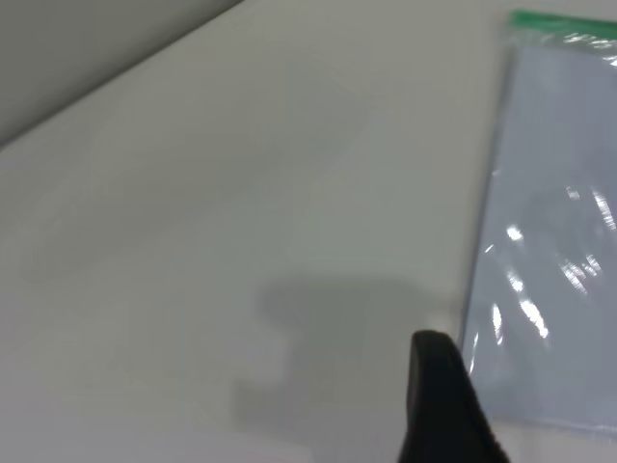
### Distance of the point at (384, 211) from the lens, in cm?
~35.6 centimeters.

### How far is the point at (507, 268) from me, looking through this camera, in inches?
~13.6 inches.

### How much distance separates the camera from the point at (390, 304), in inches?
~13.7 inches.

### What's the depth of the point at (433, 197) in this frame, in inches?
~14.0 inches.

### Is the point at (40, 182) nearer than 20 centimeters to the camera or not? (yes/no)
No.

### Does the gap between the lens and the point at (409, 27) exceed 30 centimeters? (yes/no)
Yes.

